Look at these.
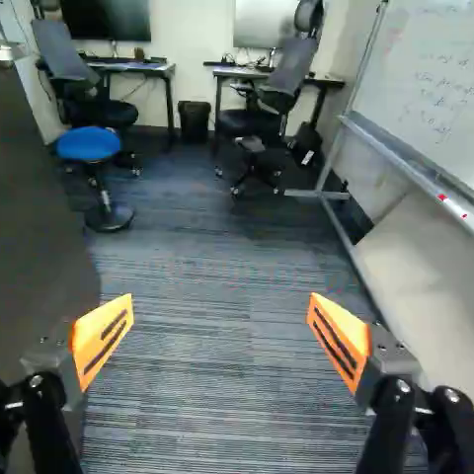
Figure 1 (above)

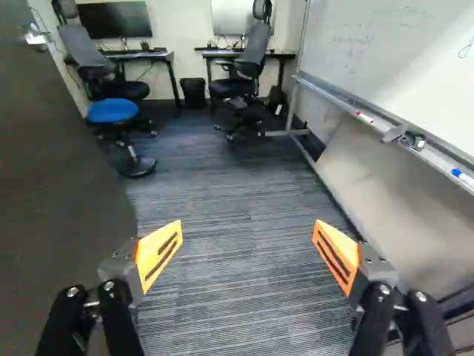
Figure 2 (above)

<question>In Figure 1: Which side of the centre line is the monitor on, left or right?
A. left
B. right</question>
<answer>A. left</answer>
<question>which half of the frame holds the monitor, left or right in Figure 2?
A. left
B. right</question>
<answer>A. left</answer>
